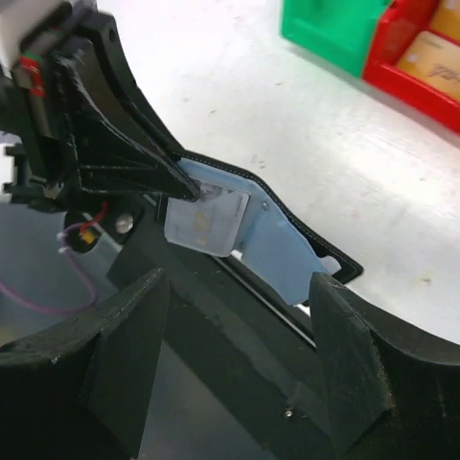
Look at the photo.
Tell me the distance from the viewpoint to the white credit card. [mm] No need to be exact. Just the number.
291

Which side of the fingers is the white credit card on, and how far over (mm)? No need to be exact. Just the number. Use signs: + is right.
-29

